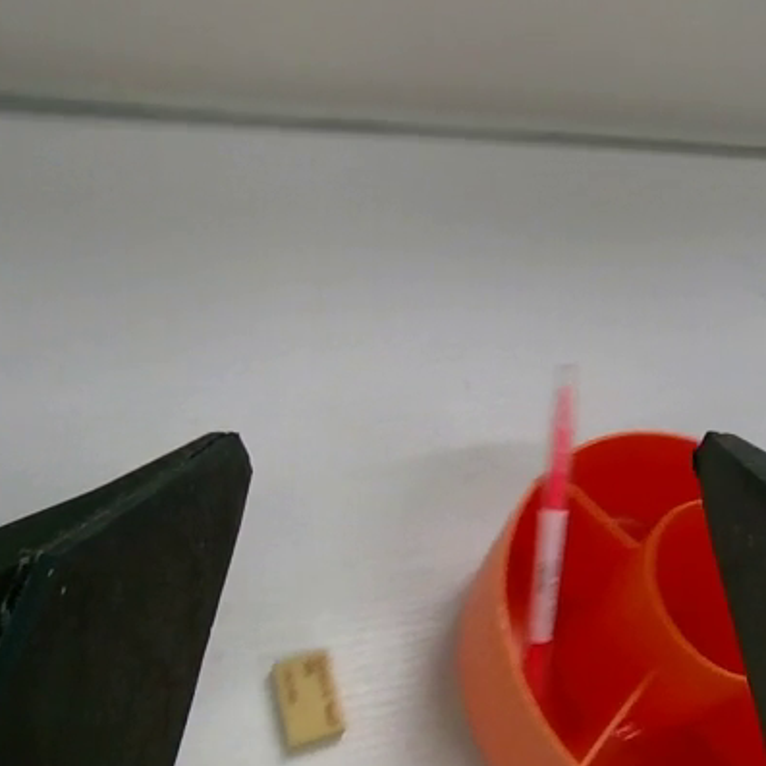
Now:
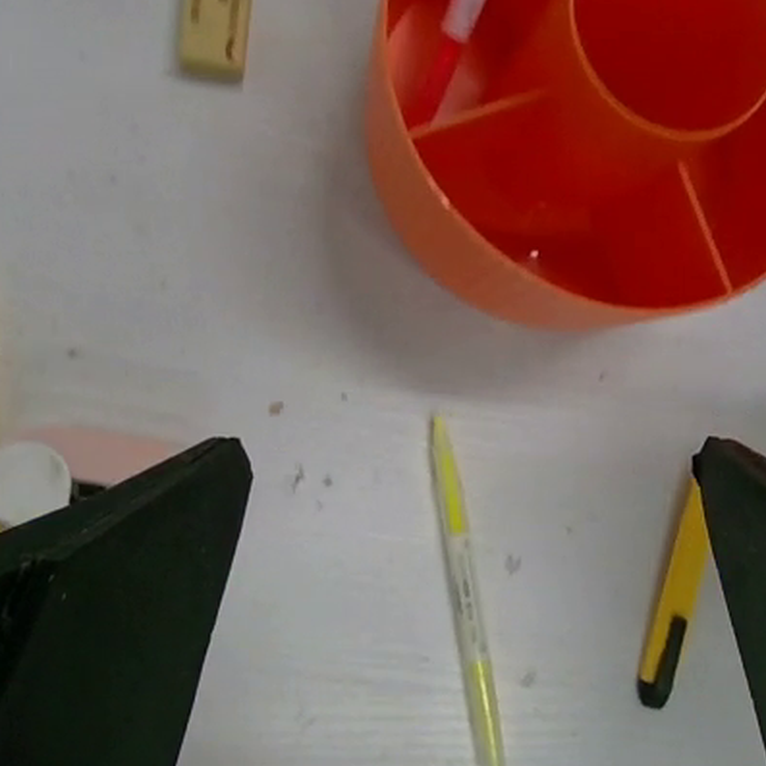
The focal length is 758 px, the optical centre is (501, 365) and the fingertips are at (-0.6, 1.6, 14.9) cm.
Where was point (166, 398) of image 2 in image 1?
out of view
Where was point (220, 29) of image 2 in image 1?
[316, 700]
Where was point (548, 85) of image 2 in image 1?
[658, 664]
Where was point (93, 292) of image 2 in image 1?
out of view
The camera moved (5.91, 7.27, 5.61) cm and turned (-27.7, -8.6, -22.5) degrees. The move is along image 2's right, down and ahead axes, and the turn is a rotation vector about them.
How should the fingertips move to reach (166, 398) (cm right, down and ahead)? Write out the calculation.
Same point in image 1: out of view, so can't triangulate
Estimated depth ≈ 26.6 cm
Right of the camera = (x - centre x) · depth / focal length = (166 - 501) · 26.6 / 758 = -11.8 cm
Down from the camera = (y - centre y) · depth / focal length = (398 - 365) · 26.6 / 758 = 1.2 cm
From the fingertips = (right, down, depth) - fingertips = (-11.8, 1.2, 26.6) - (-0.6, 1.6, 14.9) = (-11.2, -0.4, 11.7) cm
Between the fingers? no
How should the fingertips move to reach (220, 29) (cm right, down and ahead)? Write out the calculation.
Same point in image 1: (316, 700)
Lens distortion: small
Corrected for the turn = (316, 700) rotated by (27.7, 8.6, 22.5) degrees = (406, 254)
Parallax in y = 254 - 29 = 225 px
Pixels from centre = 254 - 365 = -111 px
Depth = (focal length · move down - pixels from centre · move ahead) / parallax = (758 · 7.27 - (-111) · 5.61) / 225 = (5510.66 - (-622.71)) / 225 = 6133.37 / 225 = 27.3 cm
Right of the camera ≈ -10.2 cm
Down from the camera ≈ -12.2 cm
From the fingertips = (right, down, depth) - fingertips = (-10.2, -12.2, 27.3) - (-0.6, 1.6, 14.9) = (-9.6, -13.8, 12.4) cm
Between the fingers? no
